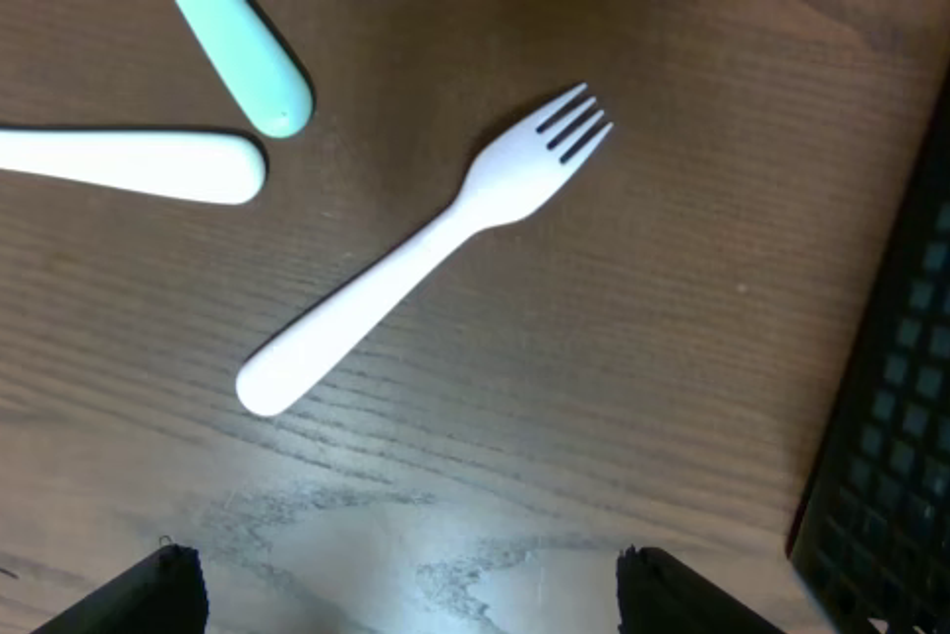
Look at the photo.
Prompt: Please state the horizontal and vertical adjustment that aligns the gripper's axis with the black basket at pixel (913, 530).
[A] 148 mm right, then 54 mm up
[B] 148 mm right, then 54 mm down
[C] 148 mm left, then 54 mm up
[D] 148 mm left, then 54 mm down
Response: B

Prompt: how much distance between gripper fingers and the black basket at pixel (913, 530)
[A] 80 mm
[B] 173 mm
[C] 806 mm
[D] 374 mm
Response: B

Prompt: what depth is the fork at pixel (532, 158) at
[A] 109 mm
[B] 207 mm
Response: B

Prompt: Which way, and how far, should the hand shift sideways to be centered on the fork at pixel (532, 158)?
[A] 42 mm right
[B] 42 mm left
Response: A

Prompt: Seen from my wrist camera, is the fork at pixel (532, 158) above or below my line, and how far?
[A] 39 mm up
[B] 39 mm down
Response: A

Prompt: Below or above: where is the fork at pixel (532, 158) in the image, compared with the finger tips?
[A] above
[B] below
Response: A

